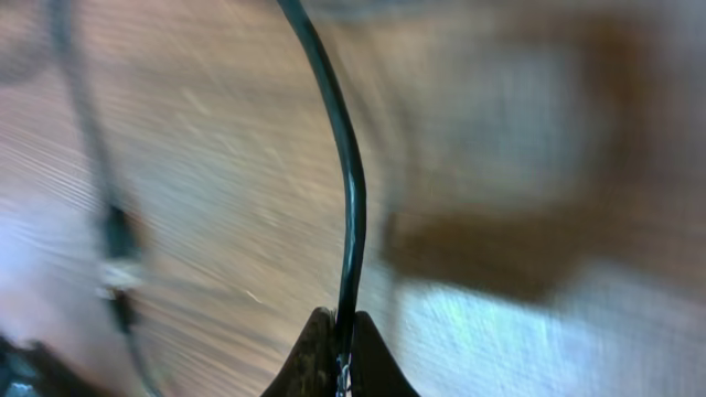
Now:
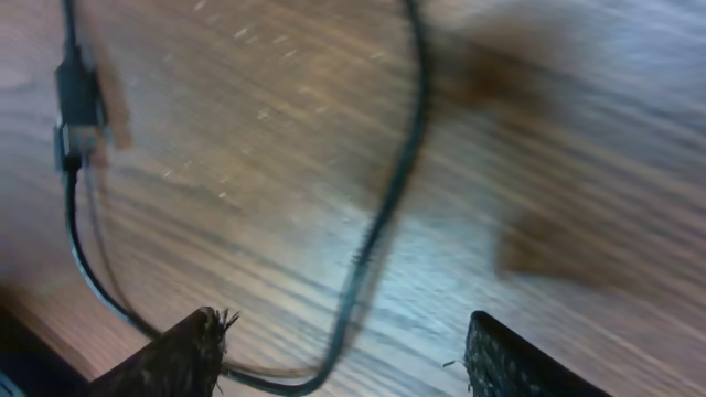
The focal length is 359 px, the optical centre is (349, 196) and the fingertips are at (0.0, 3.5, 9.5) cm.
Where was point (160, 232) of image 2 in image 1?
[210, 334]
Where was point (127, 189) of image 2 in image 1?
[173, 298]
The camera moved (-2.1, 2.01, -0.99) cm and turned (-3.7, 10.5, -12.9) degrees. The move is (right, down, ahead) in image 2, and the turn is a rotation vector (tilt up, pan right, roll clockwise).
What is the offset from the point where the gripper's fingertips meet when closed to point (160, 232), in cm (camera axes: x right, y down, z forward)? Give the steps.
Match in image 1: (210, 334)
Lens distortion: small
Corrected for the turn = (210, 334) rotated by (3.7, -10.5, 12.9) degrees = (104, 276)
Shift in x = 104 - 160 = -56 px
Pixels from centre = 104 - 349 = -245 px
Depth = (focal length * move right - pixels from centre * move ahead) / shift = (359 * (-2.1) - (-245) * (-0.99)) / (-56) = (-753.9 - 242.55) / (-56) = -996.45 / (-56) = 17.8 cm
Right of the camera = (x - centre x) * depth / focal length = (160 - 349) * 17.8 / 359 = -9.4 cm
Down from the camera = (y - centre y) * depth / focal length = (232 - 196) * 17.8 / 359 = 1.8 cm
From the fingertips = (right, down, depth) - fingertips = (-9.4, 1.8, 17.8) - (0.0, 3.5, 9.5) = (-9.4, -1.7, 8.3) cm
Would closing now pinch that exact spot? no
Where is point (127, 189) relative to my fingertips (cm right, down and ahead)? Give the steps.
Match in image 1: (173, 298)
Lens distortion: small
Corrected for the turn = (173, 298) rotated by (3.7, -10.5, 12.9) degrees = (67, 230)
Shift in x = 67 - 127 = -60 px
Pixels from centre = 67 - 349 = -282 px
Depth = (focal length * move right - pixels from centre * move ahead) / shift = (359 * (-2.1) - (-282) * (-0.99)) / (-60) = (-753.9 - 279.18) / (-60) = -1033.08 / (-60) = 17.2 cm
Right of the camera ≈ -10.8 cm
Down from the camera ≈ -0.4 cm
From the fingertips = (right, down, depth) - fingertips = (-10.8, -0.4, 17.2) - (0.0, 3.5, 9.5) = (-10.8, -3.9, 7.7) cm
Would closing now pinch that exact spot? no
